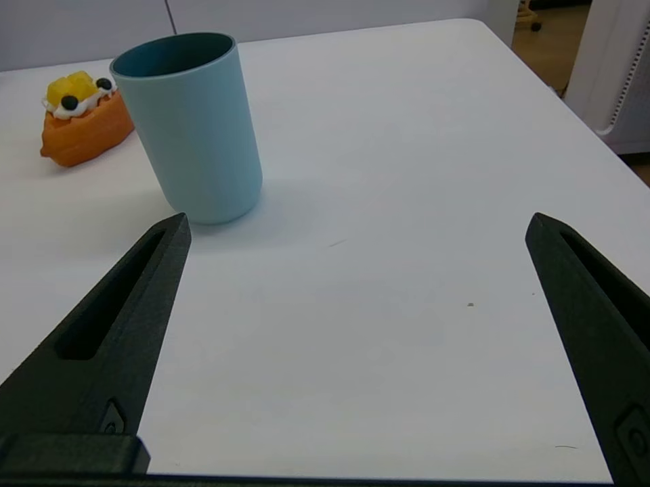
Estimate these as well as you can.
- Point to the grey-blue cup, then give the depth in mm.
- column 189, row 125, 289mm
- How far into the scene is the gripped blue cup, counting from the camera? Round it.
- Not in frame.
